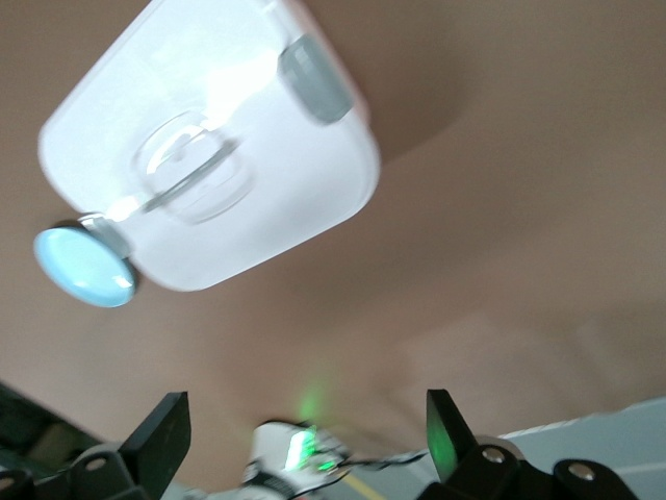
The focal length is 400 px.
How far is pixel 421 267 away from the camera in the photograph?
23.51 inches

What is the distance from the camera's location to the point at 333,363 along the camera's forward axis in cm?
77.7

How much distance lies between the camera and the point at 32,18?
1.604 ft

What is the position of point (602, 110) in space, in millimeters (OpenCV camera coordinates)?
(284, -150, 424)

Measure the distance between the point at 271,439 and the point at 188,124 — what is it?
77.5 centimetres

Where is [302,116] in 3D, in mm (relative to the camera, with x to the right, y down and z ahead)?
(-28, -114, 337)

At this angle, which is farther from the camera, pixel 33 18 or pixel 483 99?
pixel 33 18

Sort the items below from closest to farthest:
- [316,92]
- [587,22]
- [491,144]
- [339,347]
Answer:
[316,92] < [587,22] < [491,144] < [339,347]

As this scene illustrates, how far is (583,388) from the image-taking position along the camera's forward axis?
0.676 metres

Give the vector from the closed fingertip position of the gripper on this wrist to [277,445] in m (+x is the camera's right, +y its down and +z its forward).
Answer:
(-0.119, 0.373, 0.731)

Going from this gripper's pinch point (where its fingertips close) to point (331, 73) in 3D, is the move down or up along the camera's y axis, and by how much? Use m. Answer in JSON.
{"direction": "up", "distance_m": 0.201}

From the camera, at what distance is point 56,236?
711mm

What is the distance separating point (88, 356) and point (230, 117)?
87.8 centimetres

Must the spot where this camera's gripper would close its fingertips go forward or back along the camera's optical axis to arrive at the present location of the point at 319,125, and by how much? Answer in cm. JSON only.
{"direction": "forward", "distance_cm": 17.5}

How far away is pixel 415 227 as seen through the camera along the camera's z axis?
1.838ft

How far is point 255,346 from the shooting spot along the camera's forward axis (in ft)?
2.617

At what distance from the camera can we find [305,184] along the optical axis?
378 millimetres

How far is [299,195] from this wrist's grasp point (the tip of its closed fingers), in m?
0.251

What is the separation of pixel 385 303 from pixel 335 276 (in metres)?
0.093

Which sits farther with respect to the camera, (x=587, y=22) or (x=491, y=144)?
(x=491, y=144)

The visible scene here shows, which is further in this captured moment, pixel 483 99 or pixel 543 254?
pixel 543 254

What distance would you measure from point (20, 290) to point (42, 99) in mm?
500

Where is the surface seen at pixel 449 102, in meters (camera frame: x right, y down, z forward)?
(0.128, -0.168, 0.453)

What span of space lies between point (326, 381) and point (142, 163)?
1.890 ft

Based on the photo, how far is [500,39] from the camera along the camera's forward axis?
40.5 cm

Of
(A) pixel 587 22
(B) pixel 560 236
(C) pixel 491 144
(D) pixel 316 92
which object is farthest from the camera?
(B) pixel 560 236

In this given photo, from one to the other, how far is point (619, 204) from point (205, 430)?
1.057 m
